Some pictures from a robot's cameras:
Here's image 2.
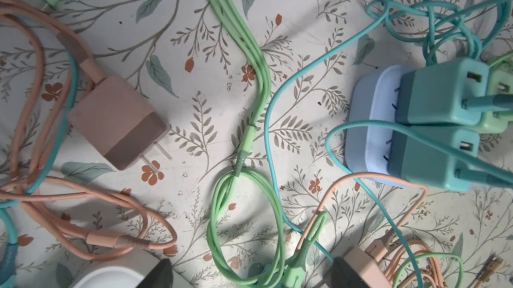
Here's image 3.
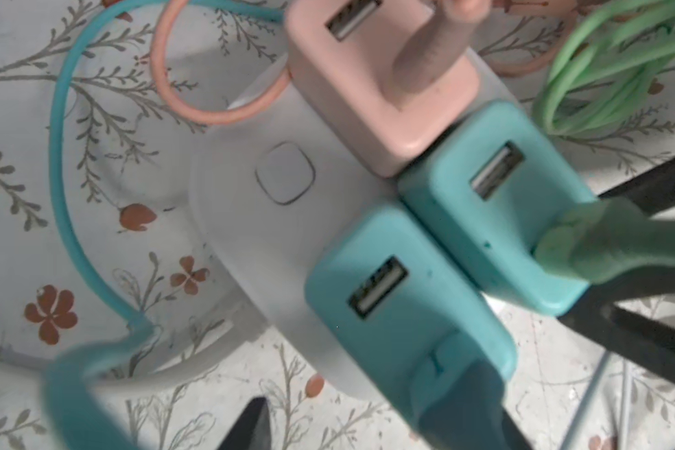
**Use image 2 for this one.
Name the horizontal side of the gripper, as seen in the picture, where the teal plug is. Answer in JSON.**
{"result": "right"}

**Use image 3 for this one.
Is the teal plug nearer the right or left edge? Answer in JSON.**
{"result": "right"}

